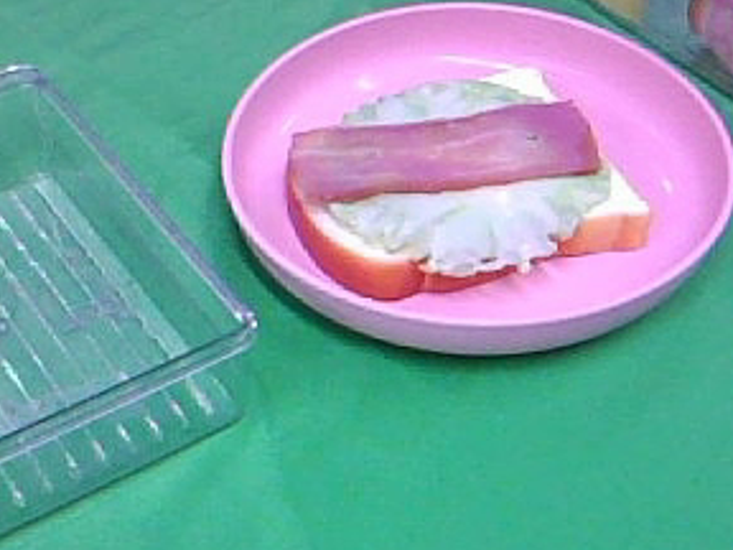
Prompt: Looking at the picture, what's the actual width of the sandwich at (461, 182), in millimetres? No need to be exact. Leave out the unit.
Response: 129

